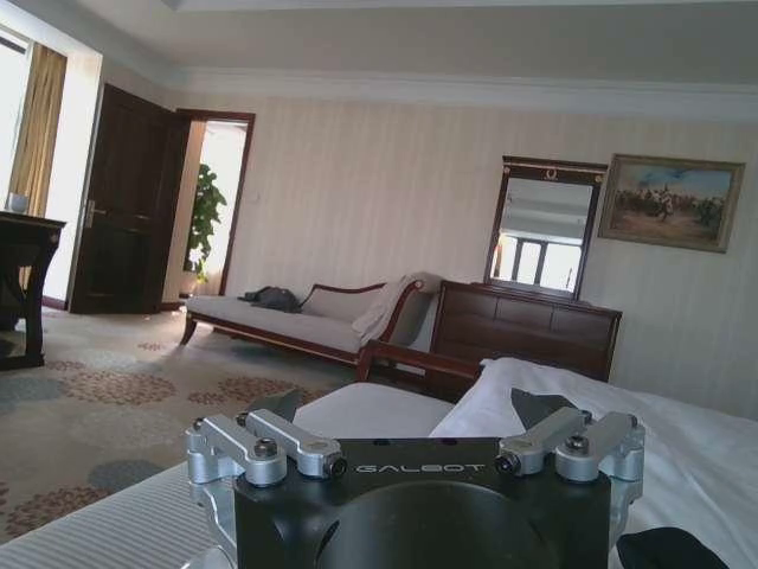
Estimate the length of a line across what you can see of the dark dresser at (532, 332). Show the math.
Actual span ≈ 114.9 cm
Opposite edges: (437, 315), (614, 348)
Span in the image = √((614 - 437)² + (348 - 315)²) = 180 px
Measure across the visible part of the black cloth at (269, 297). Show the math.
Actual span ≈ 48.3 cm
Opposite edges: (245, 293), (298, 302)
Span in the image = √((298 - 245)² + (302 - 293)²) = 54 px
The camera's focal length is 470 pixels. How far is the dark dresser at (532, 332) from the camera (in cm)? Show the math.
Depth = focal length · actual span / span in the image = 470 · 114.9 / 180 = 300.0 cm
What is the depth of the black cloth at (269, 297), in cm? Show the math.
Depth = focal length · actual span / span in the image = 470 · 48.3 / 54 = 420.4 cm
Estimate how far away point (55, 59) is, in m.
4.17
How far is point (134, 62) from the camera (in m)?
4.22
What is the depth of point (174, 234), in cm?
484.9
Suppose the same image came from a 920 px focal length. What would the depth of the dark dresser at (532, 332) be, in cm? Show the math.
Depth = focal length · actual span / span in the image = 920 · 114.9 / 180 = 587.3 cm
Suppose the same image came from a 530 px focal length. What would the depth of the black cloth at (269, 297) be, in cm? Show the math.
Depth = focal length · actual span / span in the image = 530 · 48.3 / 54 = 474.1 cm
